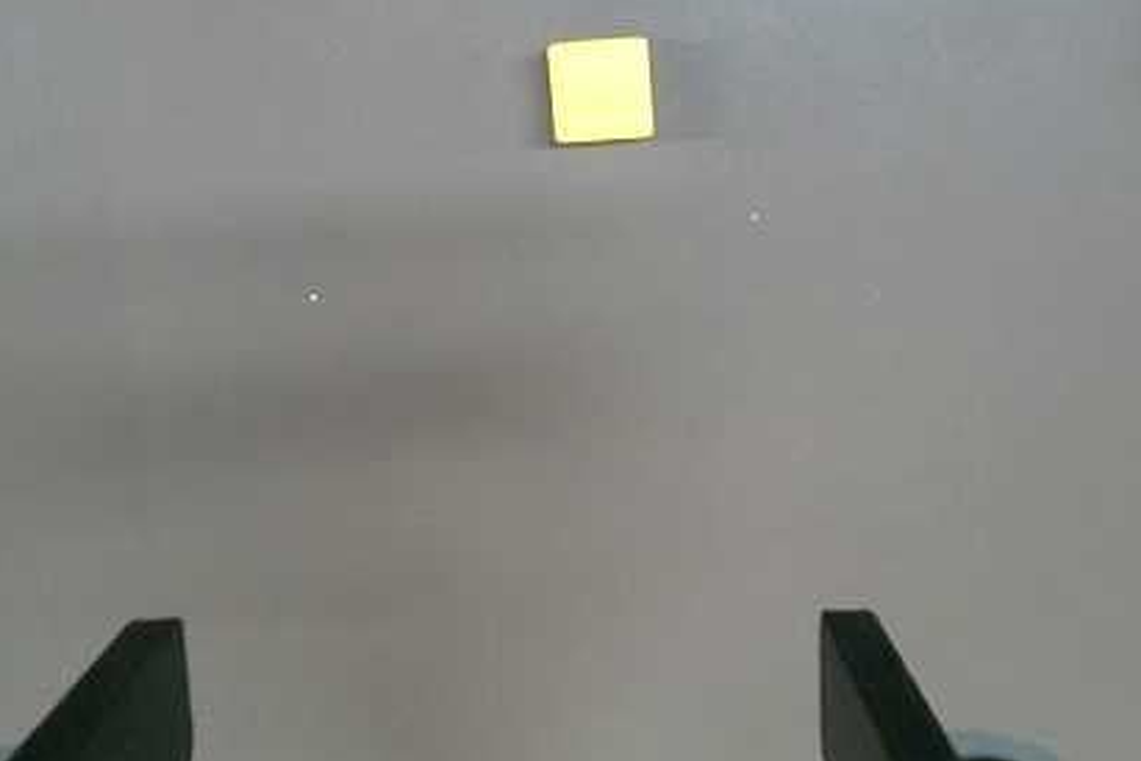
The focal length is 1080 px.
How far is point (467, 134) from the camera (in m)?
0.58
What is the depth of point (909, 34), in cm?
56.2
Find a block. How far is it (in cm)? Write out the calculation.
Location: (603, 98)
Edges: (549, 94), (652, 86)
Size in pixels = √((652 − 549)² + (94 − 86)²) = 103 px
Physical size ≈ 5.1 cm
Distance = focal length × physical size ÷ size in pixels = 1080 × 5.1 ÷ 103 = 53.5 cm
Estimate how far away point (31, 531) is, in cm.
62.0
